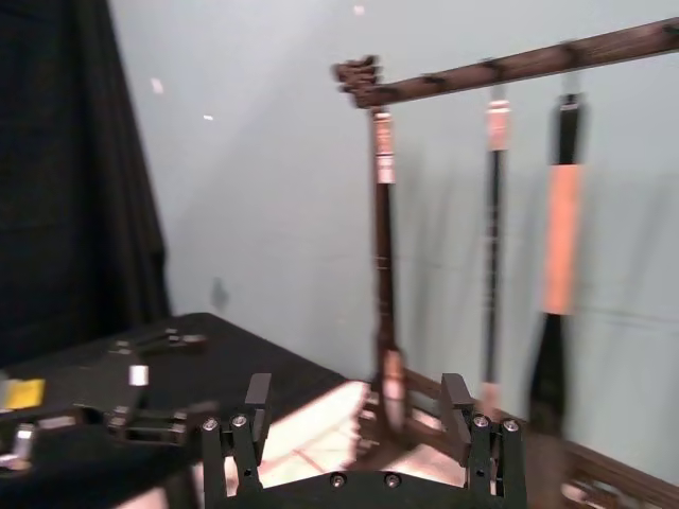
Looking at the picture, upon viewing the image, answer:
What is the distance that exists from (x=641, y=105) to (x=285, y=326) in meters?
0.53

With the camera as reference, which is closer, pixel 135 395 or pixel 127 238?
pixel 135 395

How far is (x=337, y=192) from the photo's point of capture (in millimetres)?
528

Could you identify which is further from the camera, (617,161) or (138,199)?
(138,199)

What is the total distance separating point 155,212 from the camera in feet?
3.01

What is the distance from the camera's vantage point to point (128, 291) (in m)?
0.88

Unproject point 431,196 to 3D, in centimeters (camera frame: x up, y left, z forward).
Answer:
(5.9, -9.6, 42.8)

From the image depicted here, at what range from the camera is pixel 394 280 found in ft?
1.12

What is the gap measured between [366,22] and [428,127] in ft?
0.44

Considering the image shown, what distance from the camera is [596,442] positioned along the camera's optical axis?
35.1cm

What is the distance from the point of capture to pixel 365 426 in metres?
0.38

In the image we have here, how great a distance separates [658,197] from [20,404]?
0.48 meters

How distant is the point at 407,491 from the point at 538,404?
178 mm

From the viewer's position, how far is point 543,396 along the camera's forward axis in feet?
0.79

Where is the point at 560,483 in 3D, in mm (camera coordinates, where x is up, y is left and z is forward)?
(-138, -135, 249)

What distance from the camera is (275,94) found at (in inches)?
22.36

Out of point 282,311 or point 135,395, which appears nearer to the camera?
point 135,395

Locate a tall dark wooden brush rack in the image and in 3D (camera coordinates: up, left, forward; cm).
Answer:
(383,244), at (0.8, -3.7, 33.1)
